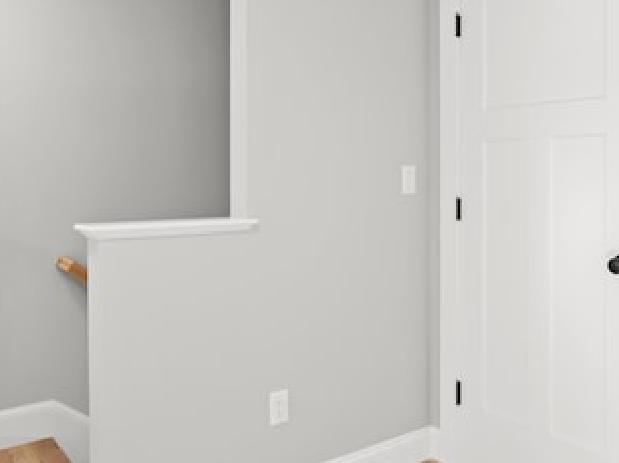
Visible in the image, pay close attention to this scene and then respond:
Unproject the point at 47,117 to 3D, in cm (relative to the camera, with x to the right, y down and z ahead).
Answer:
(-121, -54, 302)

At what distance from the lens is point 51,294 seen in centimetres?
309

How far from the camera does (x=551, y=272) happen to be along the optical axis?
7.39 feet

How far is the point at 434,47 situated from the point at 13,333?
2.26 meters

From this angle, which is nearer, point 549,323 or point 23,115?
point 549,323

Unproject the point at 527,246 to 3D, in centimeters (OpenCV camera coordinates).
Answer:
(80, 5, 233)

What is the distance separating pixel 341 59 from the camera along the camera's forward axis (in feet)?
7.97

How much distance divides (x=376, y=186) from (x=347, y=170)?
0.16m

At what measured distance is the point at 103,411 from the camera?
2015mm

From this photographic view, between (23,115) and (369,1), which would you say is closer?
(369,1)

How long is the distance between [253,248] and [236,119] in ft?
1.51

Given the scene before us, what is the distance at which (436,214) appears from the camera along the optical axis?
271 centimetres

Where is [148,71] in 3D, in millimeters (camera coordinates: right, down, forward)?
(-821, -828, 3291)

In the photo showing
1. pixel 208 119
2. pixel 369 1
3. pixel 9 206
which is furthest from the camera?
pixel 208 119

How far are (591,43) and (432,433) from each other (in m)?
1.70

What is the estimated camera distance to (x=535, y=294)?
7.59 feet

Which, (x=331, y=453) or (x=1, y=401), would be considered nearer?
(x=331, y=453)

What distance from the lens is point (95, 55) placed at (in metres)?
3.12

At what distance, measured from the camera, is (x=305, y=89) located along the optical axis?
2.35 m

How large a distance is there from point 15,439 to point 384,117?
2168mm

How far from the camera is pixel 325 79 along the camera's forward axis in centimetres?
239

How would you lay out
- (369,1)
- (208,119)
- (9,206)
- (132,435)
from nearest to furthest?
(132,435), (369,1), (9,206), (208,119)

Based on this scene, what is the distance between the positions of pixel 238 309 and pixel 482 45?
1.36 meters
